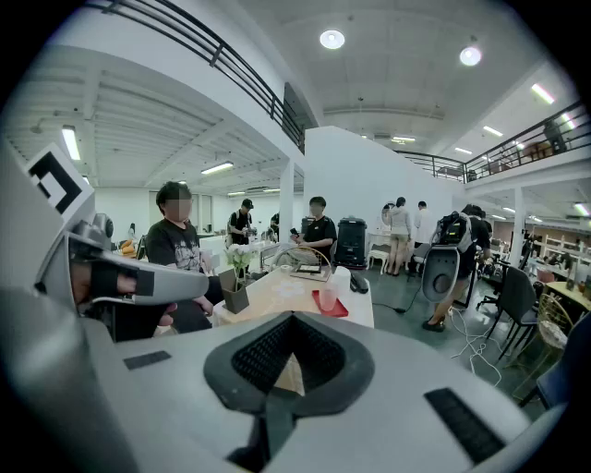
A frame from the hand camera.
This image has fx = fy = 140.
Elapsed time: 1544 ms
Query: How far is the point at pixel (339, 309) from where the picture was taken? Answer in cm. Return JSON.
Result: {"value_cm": 52}
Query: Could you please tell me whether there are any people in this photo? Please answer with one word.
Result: Yes
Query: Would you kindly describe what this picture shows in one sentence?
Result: A wide-angle view from a gripper shows a large white indoor space with an upper railing, a table with various items on it, chairs, and several people sitting or standing around.
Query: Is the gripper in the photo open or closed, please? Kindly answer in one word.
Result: Closed
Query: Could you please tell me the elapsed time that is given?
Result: The elapsed time is 1544 ms.
